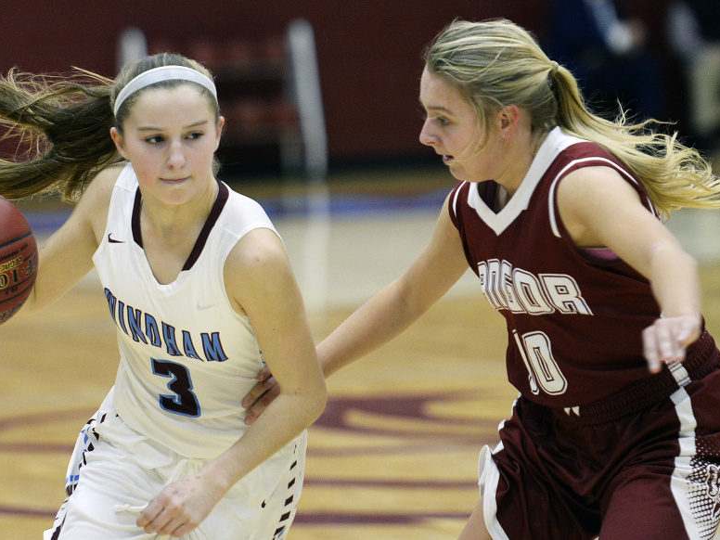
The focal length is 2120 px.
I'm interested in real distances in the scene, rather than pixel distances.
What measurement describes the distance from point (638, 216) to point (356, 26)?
24.6 m

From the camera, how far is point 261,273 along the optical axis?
4.57 meters

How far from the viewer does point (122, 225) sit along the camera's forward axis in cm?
506

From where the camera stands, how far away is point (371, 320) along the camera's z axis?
18.0ft

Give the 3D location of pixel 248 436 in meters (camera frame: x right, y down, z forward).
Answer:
(-0.24, 0.36, 4.59)

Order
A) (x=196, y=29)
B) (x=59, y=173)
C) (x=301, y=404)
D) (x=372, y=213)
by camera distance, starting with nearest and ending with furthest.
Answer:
(x=301, y=404), (x=59, y=173), (x=372, y=213), (x=196, y=29)

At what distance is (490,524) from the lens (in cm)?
498

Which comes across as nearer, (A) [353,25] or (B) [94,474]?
(B) [94,474]

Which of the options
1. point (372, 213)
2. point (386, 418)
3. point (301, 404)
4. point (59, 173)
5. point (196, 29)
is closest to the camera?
point (301, 404)

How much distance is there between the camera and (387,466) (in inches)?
316

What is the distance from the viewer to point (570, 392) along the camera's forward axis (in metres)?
4.74

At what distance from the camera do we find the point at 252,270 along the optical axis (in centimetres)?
458

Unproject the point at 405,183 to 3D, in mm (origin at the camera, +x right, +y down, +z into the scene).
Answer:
(590, -1114, 27278)

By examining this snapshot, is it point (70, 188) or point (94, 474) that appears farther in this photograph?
point (70, 188)

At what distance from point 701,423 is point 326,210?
18400mm

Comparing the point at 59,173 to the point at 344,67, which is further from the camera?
the point at 344,67

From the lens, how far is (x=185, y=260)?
15.9 ft

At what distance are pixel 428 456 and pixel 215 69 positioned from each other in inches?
717

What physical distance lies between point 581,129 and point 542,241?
0.40m

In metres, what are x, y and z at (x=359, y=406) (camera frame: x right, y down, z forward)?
(0.00, 0.62, 9.69)

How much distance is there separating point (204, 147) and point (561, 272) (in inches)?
32.4

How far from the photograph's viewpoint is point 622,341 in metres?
4.64

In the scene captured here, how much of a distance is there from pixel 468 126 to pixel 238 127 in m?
21.1
